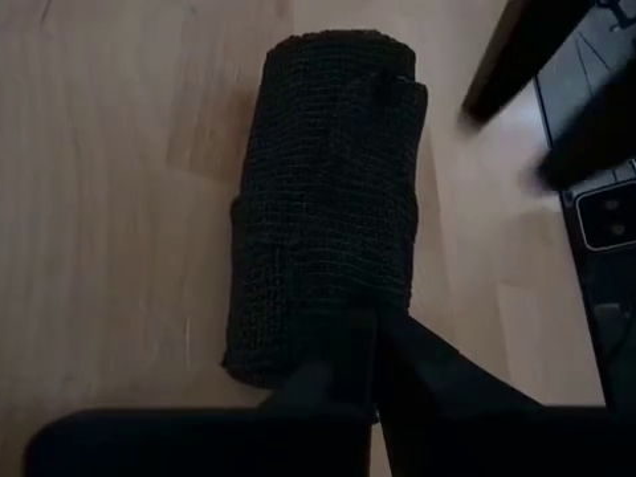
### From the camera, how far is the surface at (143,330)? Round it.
11 centimetres

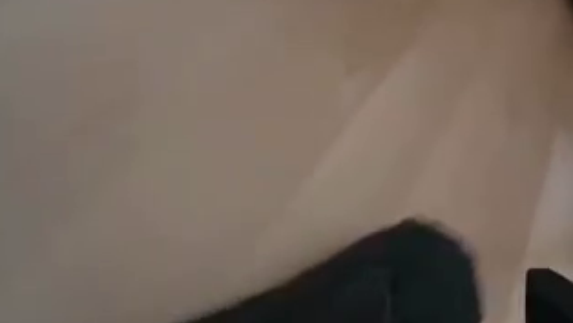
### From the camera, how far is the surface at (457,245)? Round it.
25 centimetres

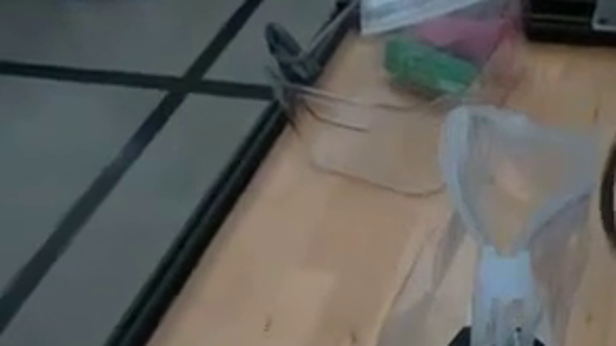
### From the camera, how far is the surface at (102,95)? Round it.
245 centimetres

